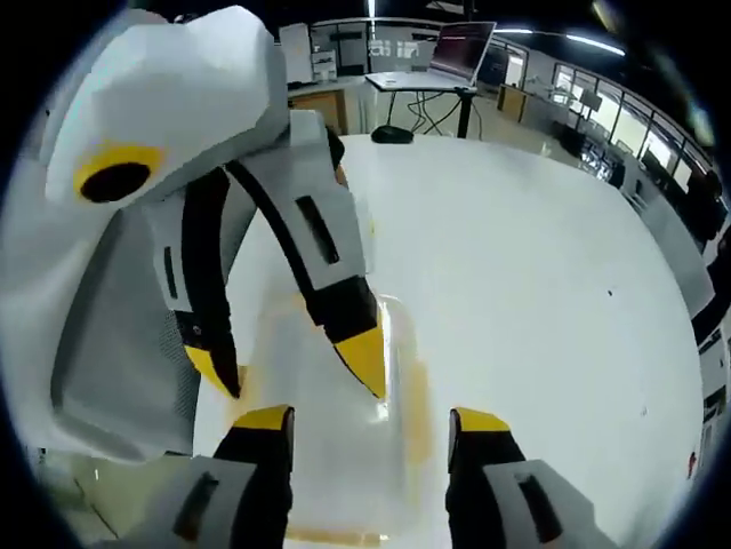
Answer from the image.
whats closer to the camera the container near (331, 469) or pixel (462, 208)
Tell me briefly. The container near (331, 469), I think.
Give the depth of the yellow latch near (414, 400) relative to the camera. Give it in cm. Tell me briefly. Approximately 20.3 centimetres.
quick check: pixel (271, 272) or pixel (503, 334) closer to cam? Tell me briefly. Pixel (503, 334).
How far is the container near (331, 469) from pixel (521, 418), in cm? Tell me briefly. 19.1 centimetres
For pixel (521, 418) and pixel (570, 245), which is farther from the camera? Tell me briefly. The more distant is pixel (570, 245).
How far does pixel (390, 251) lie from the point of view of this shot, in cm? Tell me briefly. 30.0 centimetres.
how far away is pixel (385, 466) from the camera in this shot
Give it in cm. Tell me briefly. 17.1 centimetres, roughly.
